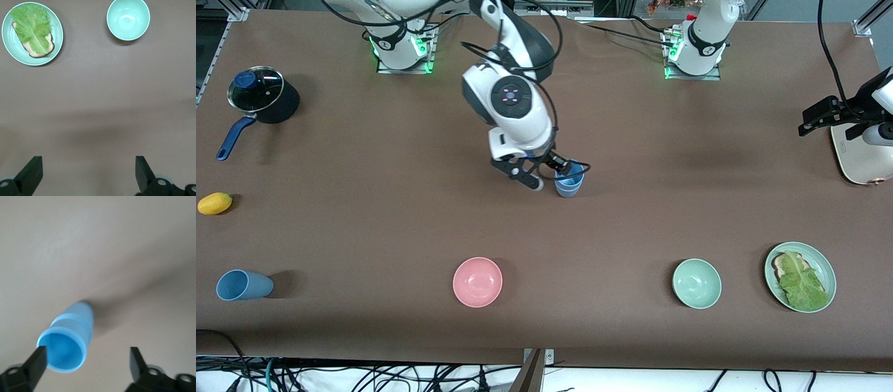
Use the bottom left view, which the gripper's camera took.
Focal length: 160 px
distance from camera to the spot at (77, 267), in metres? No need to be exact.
0.36 metres
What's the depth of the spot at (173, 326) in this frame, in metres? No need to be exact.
0.38 metres
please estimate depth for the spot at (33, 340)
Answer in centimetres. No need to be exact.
43 centimetres
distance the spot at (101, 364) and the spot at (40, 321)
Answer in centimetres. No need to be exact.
20 centimetres
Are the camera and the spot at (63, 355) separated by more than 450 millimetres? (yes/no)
No
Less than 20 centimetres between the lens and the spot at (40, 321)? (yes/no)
No
